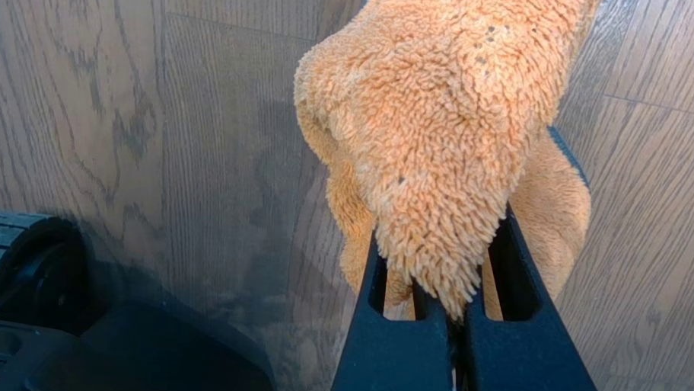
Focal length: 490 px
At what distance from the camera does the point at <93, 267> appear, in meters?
I'd say 0.552m.
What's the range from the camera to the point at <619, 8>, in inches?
15.0in.
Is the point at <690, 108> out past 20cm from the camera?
Yes
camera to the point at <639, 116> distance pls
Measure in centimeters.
About 42.1cm from the camera.
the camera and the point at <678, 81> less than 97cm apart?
Yes
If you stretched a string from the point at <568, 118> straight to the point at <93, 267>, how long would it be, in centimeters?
Somewhere around 51.4cm.
